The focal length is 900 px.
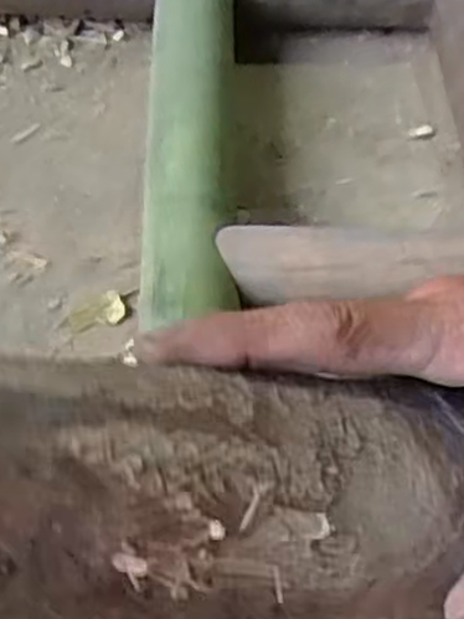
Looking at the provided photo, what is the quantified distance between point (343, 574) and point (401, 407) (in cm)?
4.5

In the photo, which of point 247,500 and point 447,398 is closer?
point 247,500

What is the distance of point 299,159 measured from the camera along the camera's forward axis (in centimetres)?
66.3

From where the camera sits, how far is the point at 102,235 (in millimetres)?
608

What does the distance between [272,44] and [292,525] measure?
60.8 centimetres

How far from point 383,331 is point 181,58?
1.463 ft

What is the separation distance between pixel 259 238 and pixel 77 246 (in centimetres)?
13.8

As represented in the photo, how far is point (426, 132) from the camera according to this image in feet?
2.24

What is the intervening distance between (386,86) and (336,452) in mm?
554

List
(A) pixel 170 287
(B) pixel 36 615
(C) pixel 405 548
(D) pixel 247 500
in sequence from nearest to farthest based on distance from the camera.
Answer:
(B) pixel 36 615 → (D) pixel 247 500 → (C) pixel 405 548 → (A) pixel 170 287

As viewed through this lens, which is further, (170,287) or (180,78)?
(180,78)

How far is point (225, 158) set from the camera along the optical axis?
58.1 cm

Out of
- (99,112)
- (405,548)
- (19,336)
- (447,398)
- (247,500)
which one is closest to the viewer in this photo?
(247,500)

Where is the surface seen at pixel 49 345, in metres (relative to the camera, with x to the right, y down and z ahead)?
(-0.115, 0.023, 0.553)

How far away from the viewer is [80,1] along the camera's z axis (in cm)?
71.9

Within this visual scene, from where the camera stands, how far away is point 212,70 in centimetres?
63.0

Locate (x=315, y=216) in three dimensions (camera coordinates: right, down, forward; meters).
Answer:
(0.057, -0.065, 0.636)

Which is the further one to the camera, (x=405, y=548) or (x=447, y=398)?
(x=447, y=398)

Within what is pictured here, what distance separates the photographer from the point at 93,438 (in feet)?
0.56

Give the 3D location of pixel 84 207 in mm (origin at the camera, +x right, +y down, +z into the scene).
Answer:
(-103, -71, 622)

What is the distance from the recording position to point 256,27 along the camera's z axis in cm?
72.5

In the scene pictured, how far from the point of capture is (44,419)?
17.0 cm

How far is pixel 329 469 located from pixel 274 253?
335 mm
